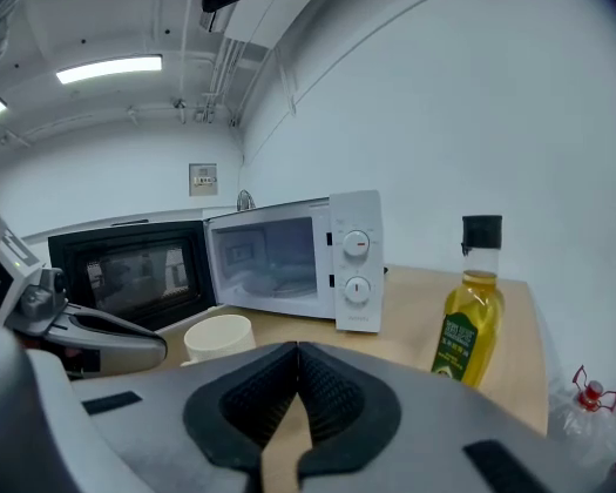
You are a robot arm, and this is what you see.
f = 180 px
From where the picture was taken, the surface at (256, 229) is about 63.2 centimetres away.
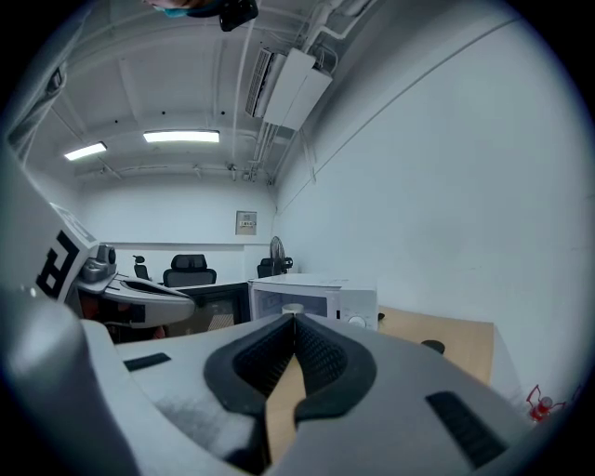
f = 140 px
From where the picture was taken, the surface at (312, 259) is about 170.0 centimetres away.
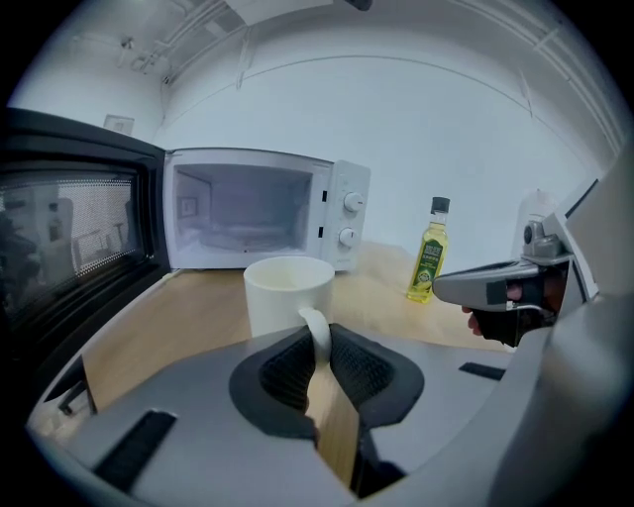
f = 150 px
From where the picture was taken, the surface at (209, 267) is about 27.3 centimetres away.
